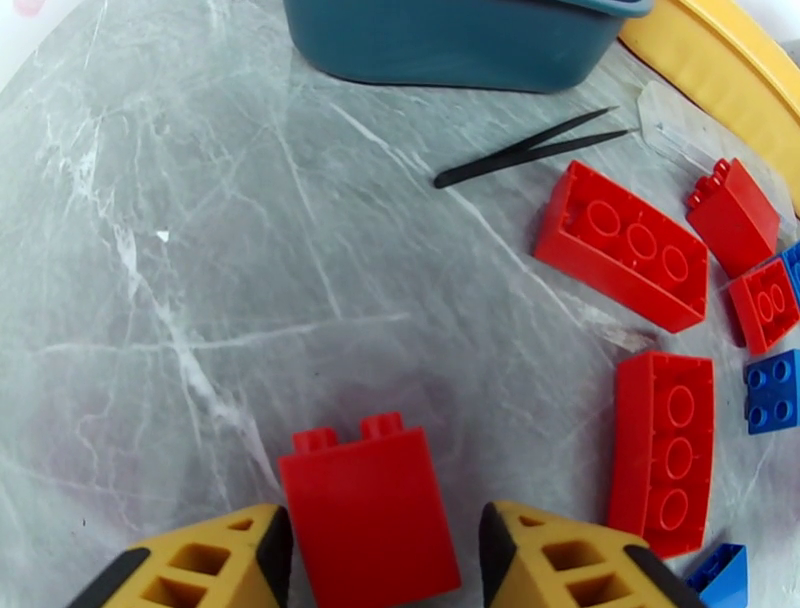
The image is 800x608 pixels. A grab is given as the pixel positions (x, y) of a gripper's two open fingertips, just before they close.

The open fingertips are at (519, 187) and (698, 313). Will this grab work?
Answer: Yes

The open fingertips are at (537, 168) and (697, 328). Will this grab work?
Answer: Yes

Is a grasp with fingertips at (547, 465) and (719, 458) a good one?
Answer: Yes

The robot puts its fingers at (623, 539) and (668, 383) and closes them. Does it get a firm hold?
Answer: No

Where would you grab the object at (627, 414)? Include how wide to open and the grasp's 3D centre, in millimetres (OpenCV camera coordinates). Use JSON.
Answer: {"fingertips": [[549, 435], [718, 470]], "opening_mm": 83, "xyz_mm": [86, 47, 111]}

